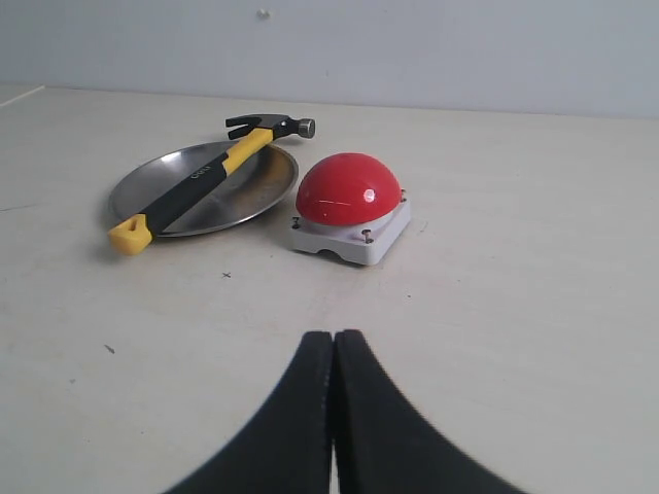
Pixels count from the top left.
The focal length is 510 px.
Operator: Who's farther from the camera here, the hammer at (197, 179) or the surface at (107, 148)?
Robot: That would be the surface at (107, 148).
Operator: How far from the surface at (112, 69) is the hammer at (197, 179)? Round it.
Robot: Best guess: 0.55 m.
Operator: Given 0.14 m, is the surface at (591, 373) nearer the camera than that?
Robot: No.
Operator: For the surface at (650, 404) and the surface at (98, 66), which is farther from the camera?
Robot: It would be the surface at (98, 66).
